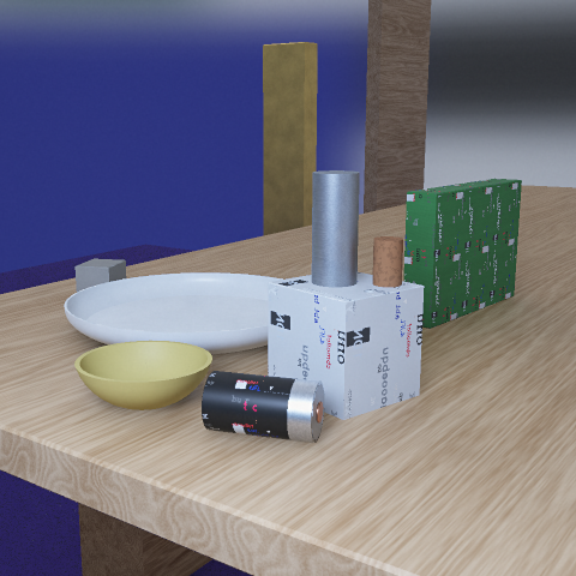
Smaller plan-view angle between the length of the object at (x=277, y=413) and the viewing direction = 75°
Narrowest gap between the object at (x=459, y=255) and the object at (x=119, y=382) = 0.218 m
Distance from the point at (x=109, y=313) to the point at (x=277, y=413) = 0.297 m
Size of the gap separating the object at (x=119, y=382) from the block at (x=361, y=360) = 0.037 m
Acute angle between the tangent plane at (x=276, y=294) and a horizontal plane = 90°
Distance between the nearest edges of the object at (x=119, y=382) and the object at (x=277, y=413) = 0.016 m
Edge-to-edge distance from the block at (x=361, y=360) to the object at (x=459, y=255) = 0.130 m
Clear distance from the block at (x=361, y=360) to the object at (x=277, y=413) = 0.018 m
